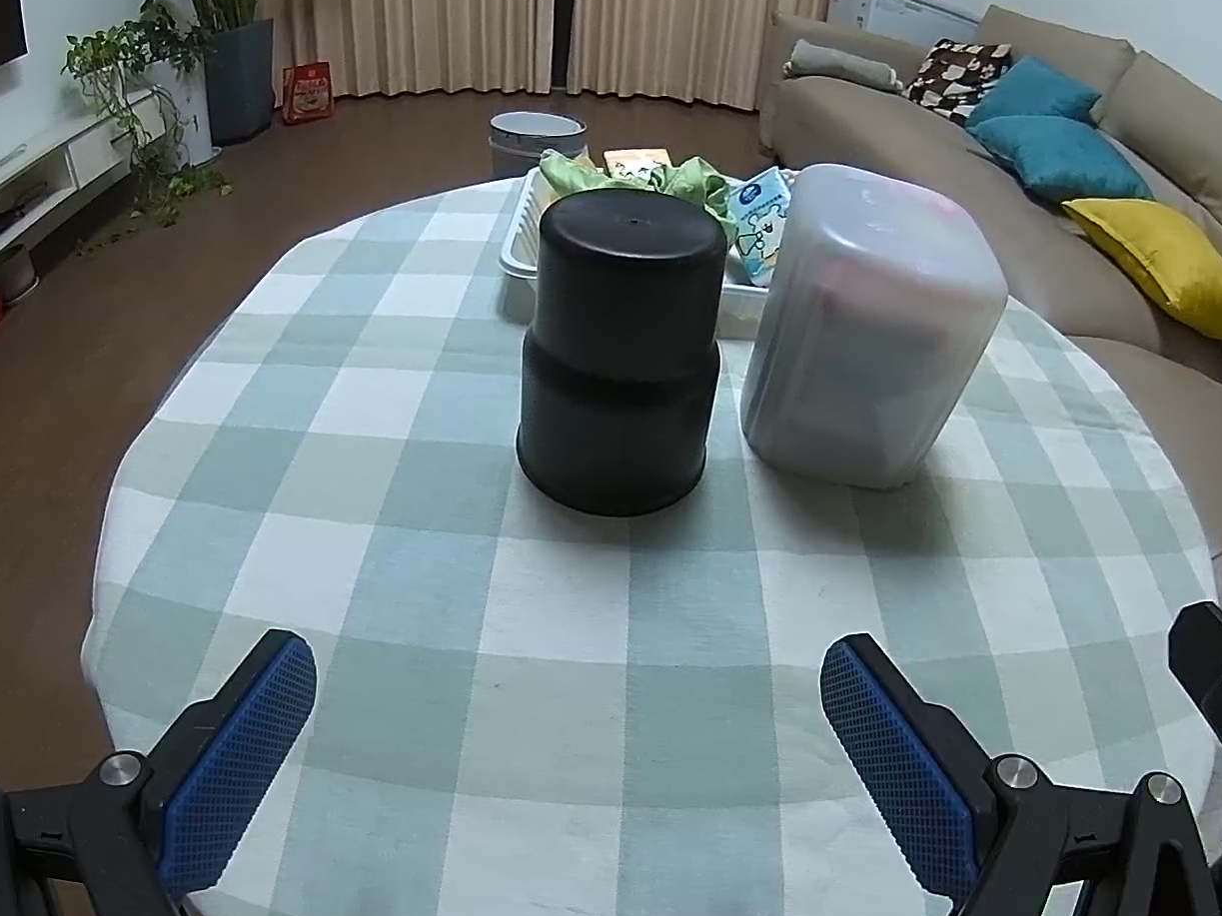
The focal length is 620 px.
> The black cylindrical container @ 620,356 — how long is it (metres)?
0.133 m.
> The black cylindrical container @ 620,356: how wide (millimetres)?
76 mm.
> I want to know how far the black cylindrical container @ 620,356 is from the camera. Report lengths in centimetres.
21.3 cm.
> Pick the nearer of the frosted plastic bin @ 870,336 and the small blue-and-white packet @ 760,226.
The frosted plastic bin.
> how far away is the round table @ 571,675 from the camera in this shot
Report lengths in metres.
0.207 m.
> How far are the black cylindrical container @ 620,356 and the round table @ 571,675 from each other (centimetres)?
11.3 cm.
